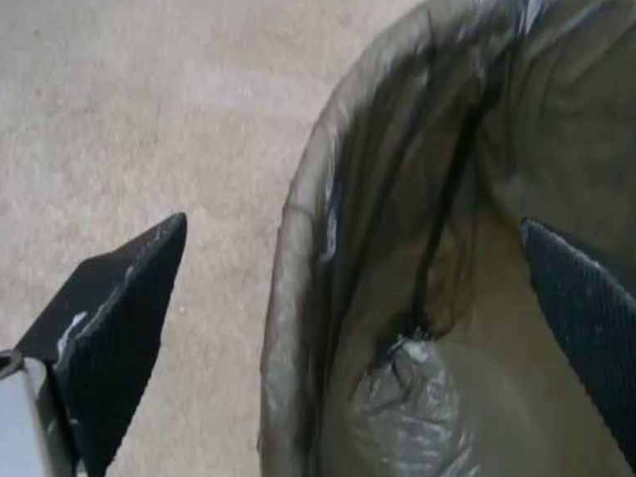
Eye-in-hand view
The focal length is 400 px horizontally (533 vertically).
Input: In three-dimensional space, how far apart are the trash can at <300, 233> and the spot at pixel <164, 26>? Answer in inches.
Output: 17.5 in
Input: From where the camera is, is the spot at pixel <437, 166> the more distant one compared to the trash can at <300, 233>? True or false?
Output: true
Input: What is the depth value of the spot at pixel <164, 26>? Answer in inches.
Output: 18.7 in
Input: Camera-to-spot at pixel <182, 112> range? Answer in inches.
Output: 17.1 in
Input: Where along the depth axis is the spot at pixel <627, 140>, counting from the camera? Answer in inches.
Output: 7.7 in
Input: Is the spot at pixel <264, 198> at less than 13 in from the camera? True or false?
Output: false
Input: What is the depth value of the spot at pixel <273, 451>? Answer in inches.
Output: 3.8 in
Input: Estimate the distance between the camera and the spot at pixel <418, 230>. Answer in inches.
Output: 10.2 in
